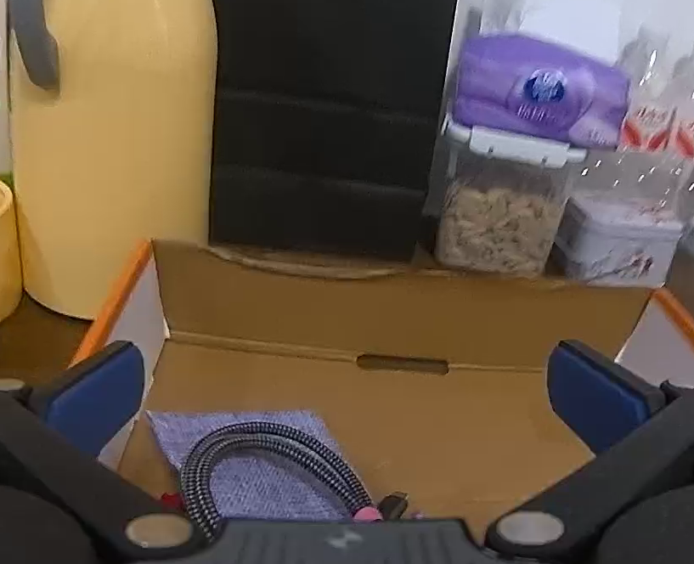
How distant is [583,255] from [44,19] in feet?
1.50

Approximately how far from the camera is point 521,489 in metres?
0.32

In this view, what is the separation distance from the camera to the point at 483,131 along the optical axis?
46.8 centimetres

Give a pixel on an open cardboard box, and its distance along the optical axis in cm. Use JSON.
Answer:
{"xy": [403, 302], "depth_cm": 38.5}

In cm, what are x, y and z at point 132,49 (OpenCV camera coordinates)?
(-12.3, -12.8, 32.7)

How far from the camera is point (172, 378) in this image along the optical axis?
0.36m

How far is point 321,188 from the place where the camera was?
0.51 m

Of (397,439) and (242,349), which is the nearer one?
(397,439)

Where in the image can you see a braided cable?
(258, 435)

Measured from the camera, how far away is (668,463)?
0.07 m

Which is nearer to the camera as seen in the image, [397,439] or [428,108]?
[397,439]

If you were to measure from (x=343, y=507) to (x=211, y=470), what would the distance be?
0.06 metres

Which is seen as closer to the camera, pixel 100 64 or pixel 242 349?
pixel 100 64

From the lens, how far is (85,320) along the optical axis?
39.9cm

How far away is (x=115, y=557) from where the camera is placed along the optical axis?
0.06 m

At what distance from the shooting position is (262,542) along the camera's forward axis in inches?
2.44

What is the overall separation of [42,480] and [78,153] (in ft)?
1.03

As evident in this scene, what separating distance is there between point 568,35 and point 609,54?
1.53 inches

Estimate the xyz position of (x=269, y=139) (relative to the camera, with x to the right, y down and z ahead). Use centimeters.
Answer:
(-6.2, -11.3, 49.8)
